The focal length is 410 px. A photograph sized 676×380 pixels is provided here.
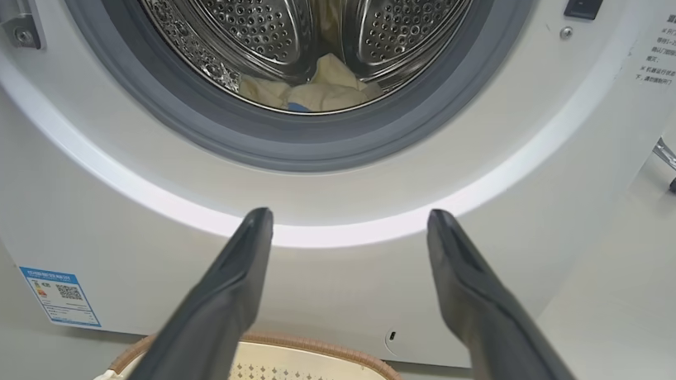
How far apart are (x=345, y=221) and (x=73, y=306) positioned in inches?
12.29

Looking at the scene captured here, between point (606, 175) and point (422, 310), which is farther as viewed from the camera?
point (422, 310)

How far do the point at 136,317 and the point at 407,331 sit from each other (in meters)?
0.30

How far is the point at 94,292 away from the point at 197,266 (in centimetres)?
12.2

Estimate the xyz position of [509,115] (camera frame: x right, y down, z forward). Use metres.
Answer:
(0.136, -0.059, 0.314)

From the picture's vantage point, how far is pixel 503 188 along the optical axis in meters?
0.34

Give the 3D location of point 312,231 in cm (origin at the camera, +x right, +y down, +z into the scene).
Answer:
(-2.3, 3.9, 38.6)

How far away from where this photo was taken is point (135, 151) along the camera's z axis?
1.130 feet

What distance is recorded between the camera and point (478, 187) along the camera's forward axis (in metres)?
0.35

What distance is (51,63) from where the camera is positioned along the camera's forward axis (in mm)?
310

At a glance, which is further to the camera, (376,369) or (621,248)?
(621,248)

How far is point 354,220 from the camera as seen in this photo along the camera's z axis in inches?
15.07

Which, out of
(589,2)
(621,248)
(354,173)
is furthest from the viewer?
(621,248)

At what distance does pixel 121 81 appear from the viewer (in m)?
0.31

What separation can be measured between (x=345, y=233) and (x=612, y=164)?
0.23 meters

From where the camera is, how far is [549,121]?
1.014 ft

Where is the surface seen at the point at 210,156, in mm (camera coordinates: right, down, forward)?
(-108, -28, 348)

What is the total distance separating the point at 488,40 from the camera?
0.913 feet

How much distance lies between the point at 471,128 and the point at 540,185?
77 millimetres

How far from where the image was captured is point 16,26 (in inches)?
11.44

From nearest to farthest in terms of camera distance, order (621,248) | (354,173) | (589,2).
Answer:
1. (589,2)
2. (354,173)
3. (621,248)

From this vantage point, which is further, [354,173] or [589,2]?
[354,173]

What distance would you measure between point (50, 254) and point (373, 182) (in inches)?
12.41
